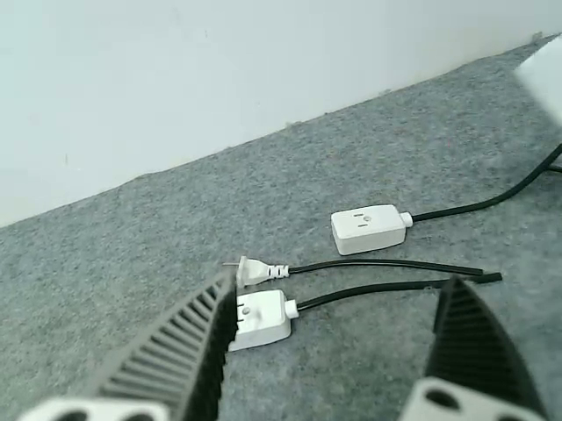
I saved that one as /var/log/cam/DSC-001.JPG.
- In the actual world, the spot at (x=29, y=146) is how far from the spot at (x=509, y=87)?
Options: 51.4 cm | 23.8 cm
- 51.4 cm
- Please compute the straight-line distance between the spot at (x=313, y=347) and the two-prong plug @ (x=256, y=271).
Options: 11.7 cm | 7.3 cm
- 7.3 cm
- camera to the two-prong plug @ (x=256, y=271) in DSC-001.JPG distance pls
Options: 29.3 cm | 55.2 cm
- 29.3 cm
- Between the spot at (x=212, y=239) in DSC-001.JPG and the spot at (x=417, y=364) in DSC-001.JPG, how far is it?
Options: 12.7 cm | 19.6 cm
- 19.6 cm
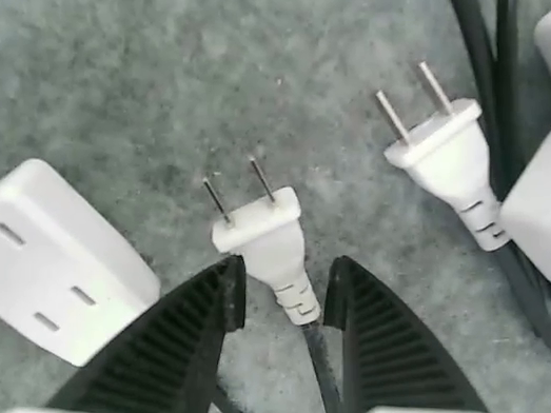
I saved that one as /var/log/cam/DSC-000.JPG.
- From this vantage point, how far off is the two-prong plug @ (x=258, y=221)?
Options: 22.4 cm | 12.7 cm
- 12.7 cm
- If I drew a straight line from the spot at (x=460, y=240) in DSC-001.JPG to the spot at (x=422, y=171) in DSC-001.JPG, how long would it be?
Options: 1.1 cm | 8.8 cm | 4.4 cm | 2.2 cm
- 8.8 cm
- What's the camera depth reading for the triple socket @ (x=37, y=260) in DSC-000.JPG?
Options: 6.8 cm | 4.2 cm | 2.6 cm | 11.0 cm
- 11.0 cm
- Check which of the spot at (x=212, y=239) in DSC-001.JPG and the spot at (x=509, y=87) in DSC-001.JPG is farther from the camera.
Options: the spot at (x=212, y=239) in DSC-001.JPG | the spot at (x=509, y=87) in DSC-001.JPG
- the spot at (x=509, y=87) in DSC-001.JPG
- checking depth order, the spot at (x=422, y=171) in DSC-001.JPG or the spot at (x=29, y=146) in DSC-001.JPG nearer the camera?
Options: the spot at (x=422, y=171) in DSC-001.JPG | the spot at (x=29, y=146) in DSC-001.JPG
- the spot at (x=422, y=171) in DSC-001.JPG
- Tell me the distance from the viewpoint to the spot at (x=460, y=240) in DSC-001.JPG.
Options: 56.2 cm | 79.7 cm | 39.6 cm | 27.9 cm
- 27.9 cm
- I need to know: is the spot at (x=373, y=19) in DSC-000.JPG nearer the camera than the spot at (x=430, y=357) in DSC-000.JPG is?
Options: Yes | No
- No
